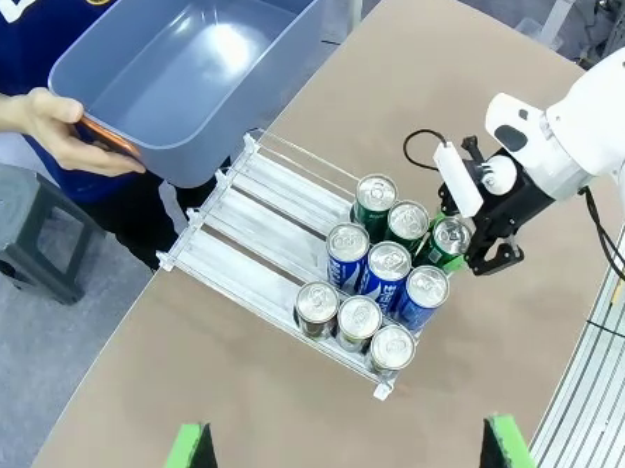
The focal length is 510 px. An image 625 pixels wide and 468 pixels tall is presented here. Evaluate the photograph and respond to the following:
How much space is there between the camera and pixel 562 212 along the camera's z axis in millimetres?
753

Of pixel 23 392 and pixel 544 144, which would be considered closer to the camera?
pixel 544 144

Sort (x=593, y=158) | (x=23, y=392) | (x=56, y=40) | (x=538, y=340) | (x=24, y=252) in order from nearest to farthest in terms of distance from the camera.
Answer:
(x=593, y=158), (x=56, y=40), (x=538, y=340), (x=24, y=252), (x=23, y=392)

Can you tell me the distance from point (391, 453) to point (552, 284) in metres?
0.354

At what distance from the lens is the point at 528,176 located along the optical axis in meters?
0.453

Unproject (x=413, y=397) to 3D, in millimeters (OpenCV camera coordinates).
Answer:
(137, 222, 656)

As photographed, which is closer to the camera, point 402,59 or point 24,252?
point 402,59

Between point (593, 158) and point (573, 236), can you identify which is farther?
point (573, 236)

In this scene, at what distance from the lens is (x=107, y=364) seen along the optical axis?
67.2 centimetres

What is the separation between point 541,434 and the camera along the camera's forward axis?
61.8 centimetres

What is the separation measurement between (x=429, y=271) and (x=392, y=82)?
0.439 meters

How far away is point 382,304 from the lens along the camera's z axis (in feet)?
1.998

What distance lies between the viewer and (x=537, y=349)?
0.676 m

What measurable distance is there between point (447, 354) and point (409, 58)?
527 mm

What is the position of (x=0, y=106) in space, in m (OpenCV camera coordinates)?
(-0.346, -0.149, 0.478)

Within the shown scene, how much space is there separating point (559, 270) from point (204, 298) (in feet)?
1.774

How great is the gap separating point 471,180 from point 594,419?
1.417ft

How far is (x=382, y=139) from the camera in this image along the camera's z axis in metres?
0.805

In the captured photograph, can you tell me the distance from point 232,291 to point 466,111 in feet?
1.608

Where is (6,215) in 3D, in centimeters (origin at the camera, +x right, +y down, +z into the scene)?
(-90.6, -7.5, 131.3)

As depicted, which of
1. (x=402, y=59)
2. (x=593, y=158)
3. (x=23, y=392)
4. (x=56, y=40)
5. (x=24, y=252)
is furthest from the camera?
(x=23, y=392)

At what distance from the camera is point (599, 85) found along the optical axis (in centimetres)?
38.4

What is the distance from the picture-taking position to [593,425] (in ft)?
1.998
